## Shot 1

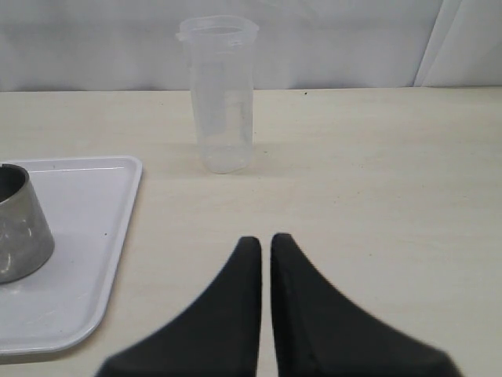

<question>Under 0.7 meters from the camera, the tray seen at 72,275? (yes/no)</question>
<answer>Yes.</answer>
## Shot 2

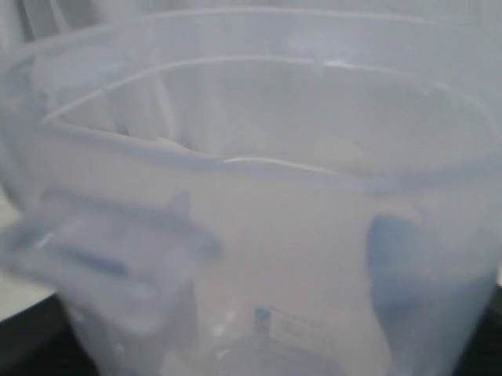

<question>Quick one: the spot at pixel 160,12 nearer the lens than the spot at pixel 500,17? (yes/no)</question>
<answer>No.</answer>
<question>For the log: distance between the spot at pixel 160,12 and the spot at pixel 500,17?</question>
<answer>0.395 meters.</answer>
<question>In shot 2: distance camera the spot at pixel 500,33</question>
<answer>0.339 meters.</answer>
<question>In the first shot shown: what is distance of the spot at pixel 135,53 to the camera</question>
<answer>0.687 meters.</answer>
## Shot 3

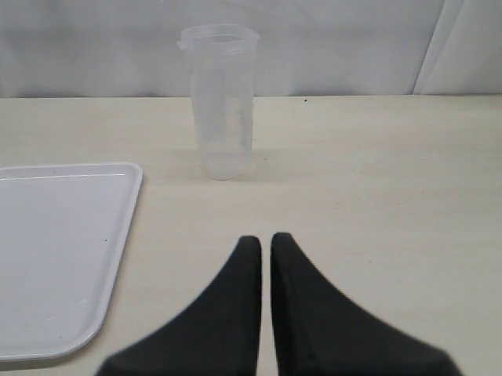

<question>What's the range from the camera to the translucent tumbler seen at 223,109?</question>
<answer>0.439 meters.</answer>
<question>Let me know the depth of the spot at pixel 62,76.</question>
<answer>0.707 meters.</answer>
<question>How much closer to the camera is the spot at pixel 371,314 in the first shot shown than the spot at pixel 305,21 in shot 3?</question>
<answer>0.330 meters.</answer>
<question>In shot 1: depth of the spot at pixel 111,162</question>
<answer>0.511 meters.</answer>
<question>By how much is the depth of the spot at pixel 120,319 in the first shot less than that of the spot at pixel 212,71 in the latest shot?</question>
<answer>0.083 meters.</answer>
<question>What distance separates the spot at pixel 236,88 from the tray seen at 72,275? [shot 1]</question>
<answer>0.251 meters.</answer>
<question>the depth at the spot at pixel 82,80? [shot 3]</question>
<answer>0.712 meters.</answer>
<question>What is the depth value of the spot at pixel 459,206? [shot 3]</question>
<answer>0.456 meters.</answer>
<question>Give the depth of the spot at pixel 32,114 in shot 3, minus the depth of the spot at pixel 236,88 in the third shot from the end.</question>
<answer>0.229 meters.</answer>
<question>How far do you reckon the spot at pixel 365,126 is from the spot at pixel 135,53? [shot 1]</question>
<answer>0.415 meters.</answer>
